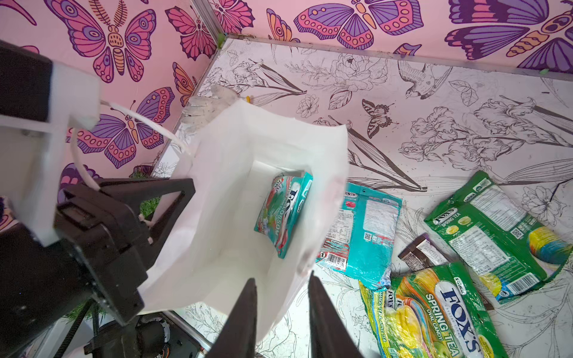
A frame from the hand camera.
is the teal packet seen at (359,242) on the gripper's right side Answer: Yes
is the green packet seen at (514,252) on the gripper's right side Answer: Yes
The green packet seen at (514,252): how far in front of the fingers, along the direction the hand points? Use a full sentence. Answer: The fingertips would come level with the green packet seen at (514,252) after a forward move of 15.7 centimeters.
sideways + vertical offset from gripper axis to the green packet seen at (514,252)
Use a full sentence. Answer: In gripper coordinates, pointing the fingers straight at the green packet seen at (514,252) calls for a shift of 35.5 centimeters right and 14.9 centimeters down.
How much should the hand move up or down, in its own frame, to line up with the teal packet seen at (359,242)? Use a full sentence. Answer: In the end effector's frame, the vertical correction needed to align with the teal packet seen at (359,242) is 17.7 centimeters down.
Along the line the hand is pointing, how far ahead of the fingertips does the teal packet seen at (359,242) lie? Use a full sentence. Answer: Measured along the approach axis, the fingertips are short of the teal packet seen at (359,242) by 20.8 centimeters.
